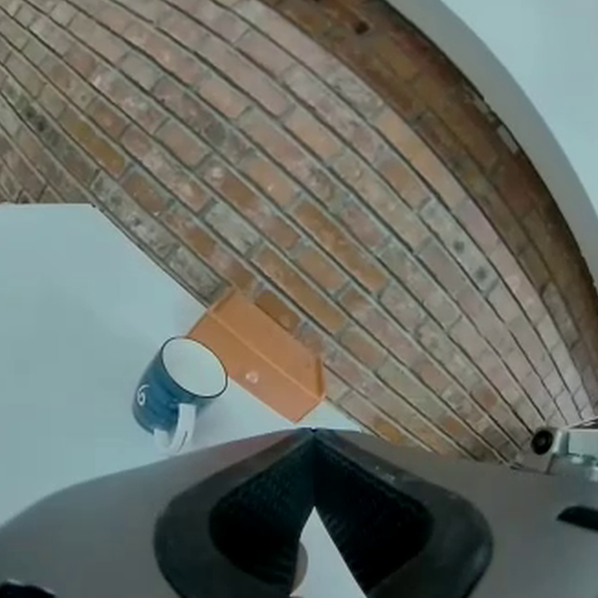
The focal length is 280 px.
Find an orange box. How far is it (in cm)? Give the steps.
Position in the image: (254, 347)
Endpoints: (208, 312), (316, 402)
Apparent span = sqrt((316 - 208)**2 + (402 - 312)**2) = 141 px
Physical span ~ 22.8 cm
Depth = focal length * physical span / apparent span = 280 * 22.8 / 141 = 45.3 cm
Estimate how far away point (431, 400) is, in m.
0.609
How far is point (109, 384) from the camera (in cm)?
25.8
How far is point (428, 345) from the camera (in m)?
0.570
